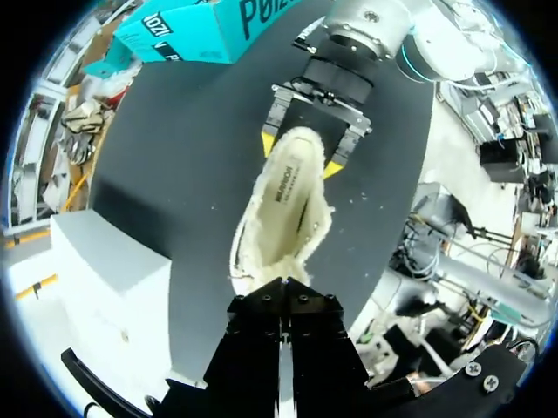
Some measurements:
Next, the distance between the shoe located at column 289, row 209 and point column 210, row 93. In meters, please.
0.244 meters
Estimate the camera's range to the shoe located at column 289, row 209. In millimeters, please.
264 millimeters
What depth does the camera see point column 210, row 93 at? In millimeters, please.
251 millimeters
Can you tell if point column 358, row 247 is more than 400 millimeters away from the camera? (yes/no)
no
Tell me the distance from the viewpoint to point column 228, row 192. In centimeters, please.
27.2 centimeters
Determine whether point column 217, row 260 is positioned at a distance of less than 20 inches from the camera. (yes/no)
yes
